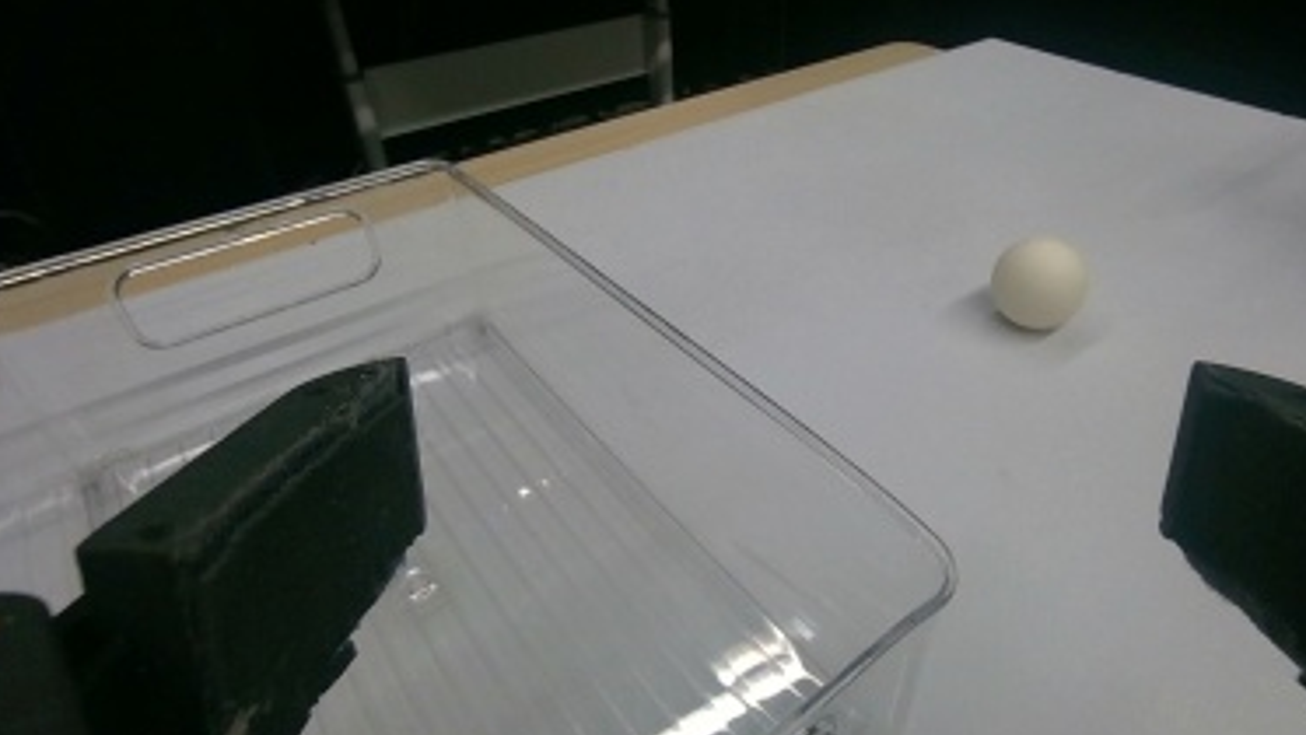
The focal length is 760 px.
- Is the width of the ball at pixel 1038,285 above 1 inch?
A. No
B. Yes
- B.
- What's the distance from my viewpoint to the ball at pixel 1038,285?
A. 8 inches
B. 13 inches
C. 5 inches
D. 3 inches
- B.
